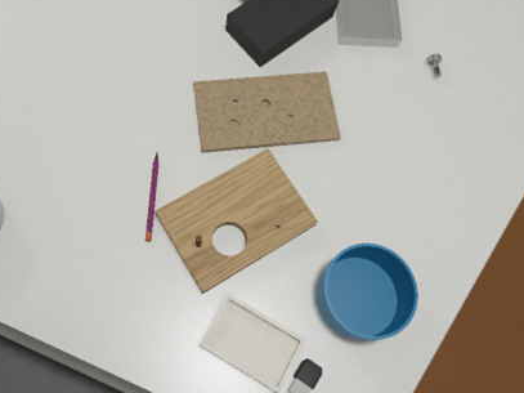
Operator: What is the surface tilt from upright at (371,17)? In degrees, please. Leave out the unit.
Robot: 90
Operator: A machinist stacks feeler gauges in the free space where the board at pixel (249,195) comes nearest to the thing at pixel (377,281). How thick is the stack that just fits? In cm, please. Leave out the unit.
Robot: 4.6
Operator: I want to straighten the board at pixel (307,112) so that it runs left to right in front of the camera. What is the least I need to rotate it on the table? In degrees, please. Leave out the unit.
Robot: 8
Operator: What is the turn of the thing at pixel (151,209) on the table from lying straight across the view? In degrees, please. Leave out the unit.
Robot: 88
